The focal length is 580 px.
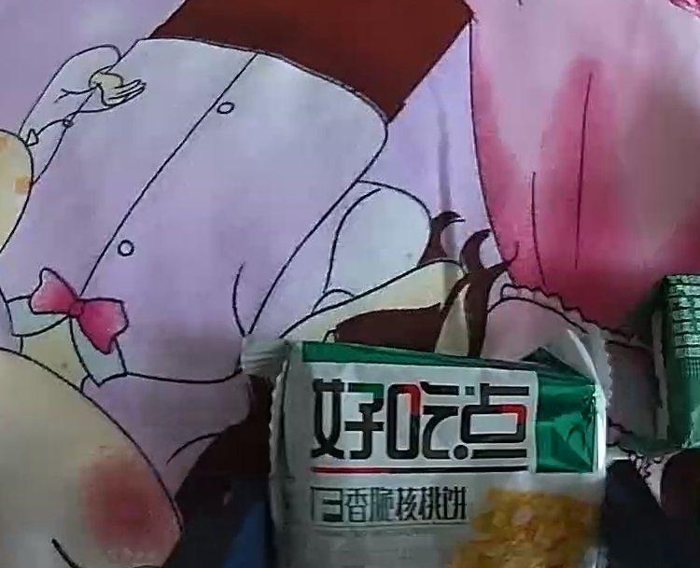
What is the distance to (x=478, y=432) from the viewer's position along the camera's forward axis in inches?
4.00

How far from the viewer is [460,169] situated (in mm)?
144

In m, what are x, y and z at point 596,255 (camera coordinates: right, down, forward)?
(0.064, -0.008, 0.140)

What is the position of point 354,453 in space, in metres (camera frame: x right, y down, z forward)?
(0.000, 0.031, 0.101)

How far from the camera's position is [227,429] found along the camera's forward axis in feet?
0.401

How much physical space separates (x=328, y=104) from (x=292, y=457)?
91 mm

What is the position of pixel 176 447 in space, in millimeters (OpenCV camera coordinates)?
(-39, 35, 120)

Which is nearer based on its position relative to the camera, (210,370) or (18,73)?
(210,370)

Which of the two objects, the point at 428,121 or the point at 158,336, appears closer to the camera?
the point at 158,336

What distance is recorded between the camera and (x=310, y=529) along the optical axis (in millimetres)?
98

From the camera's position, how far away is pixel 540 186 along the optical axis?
0.473 feet

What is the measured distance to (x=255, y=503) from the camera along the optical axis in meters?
0.098

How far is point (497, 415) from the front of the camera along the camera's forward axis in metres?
0.102

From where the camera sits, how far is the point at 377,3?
0.164 metres

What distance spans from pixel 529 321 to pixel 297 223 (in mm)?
61

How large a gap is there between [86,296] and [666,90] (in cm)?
18.4

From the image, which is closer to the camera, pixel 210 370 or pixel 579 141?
pixel 210 370

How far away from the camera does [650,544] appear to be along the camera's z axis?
0.258 ft

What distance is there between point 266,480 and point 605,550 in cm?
6.9

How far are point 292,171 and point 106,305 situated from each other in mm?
55

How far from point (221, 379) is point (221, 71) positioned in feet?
0.276
